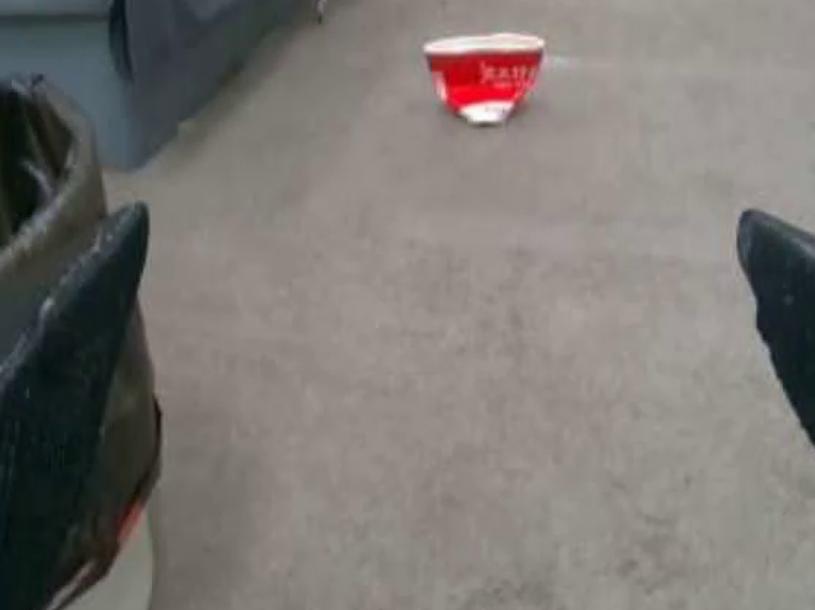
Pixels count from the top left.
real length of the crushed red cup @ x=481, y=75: 0.135 metres
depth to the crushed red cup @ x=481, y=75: 0.961 metres
